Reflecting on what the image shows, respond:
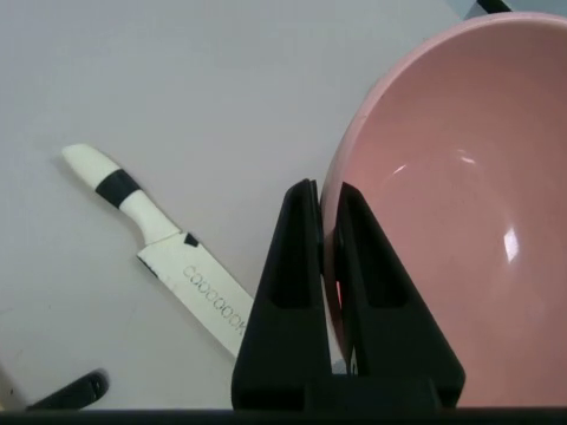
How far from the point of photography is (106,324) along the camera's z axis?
11.73 inches

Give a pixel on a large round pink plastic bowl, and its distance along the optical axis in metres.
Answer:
(510, 213), 0.157 metres

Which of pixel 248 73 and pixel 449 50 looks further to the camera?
pixel 248 73

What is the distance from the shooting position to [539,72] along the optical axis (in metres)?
0.131

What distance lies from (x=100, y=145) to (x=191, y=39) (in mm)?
175

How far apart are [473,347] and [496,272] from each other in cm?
3.3

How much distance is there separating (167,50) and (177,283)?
0.272 m

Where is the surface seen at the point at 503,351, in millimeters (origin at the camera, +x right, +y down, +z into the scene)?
(87, 55, 149)

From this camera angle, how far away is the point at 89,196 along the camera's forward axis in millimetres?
341

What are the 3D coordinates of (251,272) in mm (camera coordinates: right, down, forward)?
(-28, 52, 339)

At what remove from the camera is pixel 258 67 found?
454 mm

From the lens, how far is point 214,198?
0.364m

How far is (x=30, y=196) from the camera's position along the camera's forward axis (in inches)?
13.04

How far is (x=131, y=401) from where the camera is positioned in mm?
278

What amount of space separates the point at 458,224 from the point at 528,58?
0.065m

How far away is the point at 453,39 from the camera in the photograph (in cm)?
11.7

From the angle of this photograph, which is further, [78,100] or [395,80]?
[78,100]

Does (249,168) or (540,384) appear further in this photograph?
(249,168)
